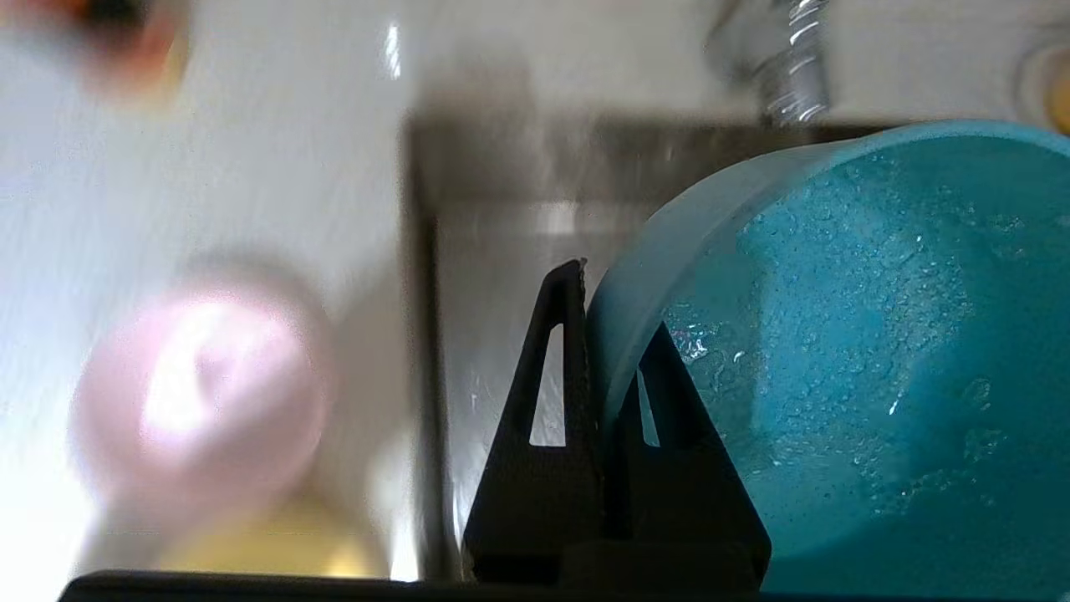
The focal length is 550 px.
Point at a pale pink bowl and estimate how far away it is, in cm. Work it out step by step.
Position in the image: (206, 387)
Opposite edges: (181, 289), (227, 511)
Size in the image = sqrt((227 - 181)^2 + (511 - 289)^2) = 227 px
Actual size: about 13.7 cm
Distance = focal length * actual size / size in the image = 550 * 13.7 / 227 = 33.2 cm
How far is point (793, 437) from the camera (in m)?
0.158
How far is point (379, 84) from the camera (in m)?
0.374
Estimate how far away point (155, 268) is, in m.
0.330
